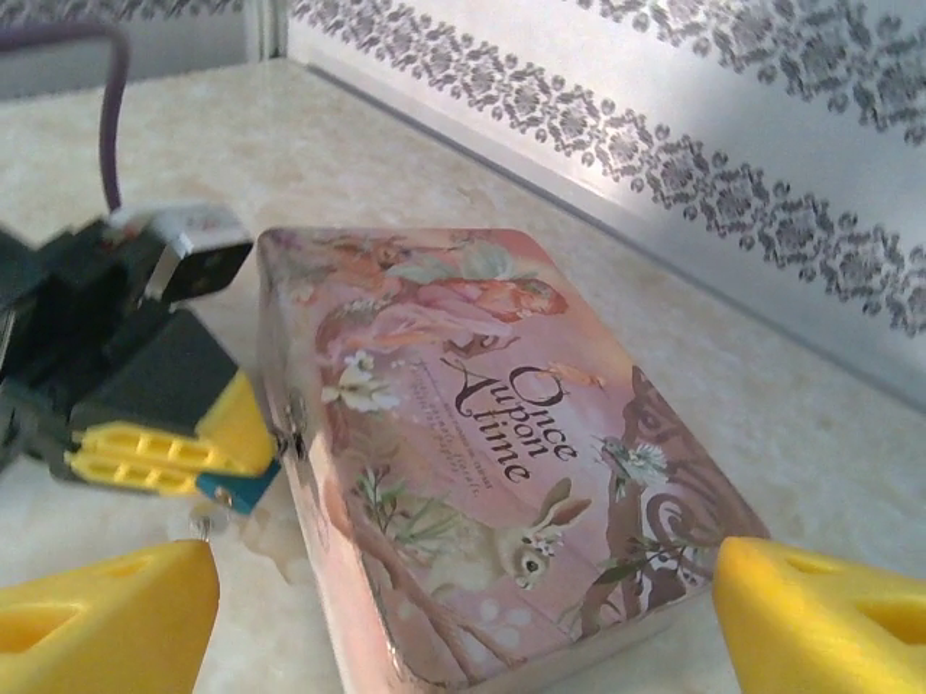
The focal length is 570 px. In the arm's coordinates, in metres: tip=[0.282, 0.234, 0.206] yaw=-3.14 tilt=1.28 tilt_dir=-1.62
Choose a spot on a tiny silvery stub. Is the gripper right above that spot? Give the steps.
Tiny silvery stub: pixel (207, 524)
Where the gripper would land: below the picture
Offset right in the picture ≈ -0.097 m
Offset up in the picture ≈ 0.108 m
Picture right, in the arm's axes = (cos(yaw), sin(yaw)) = (cos(-3.14), sin(-3.14)) = (-1.000, -0.002)
Picture up, in the arm's axes = (-sin(yaw), cos(yaw)) = (0.002, -1.000)
Move = offset right × picture right + offset up × picture up = -0.097 × (-1.000, -0.002) + 0.108 × (0.002, -1.000) = (0.097, -0.108) m
Goal = tip + move = (0.282, 0.234) + (0.097, -0.108) = (0.379, 0.126) m
Distance to move = √(0.097² + (-0.108)²) = 0.145 m
Lined up (within 0.02 m)? 0.145 ≥ 0.02, so no
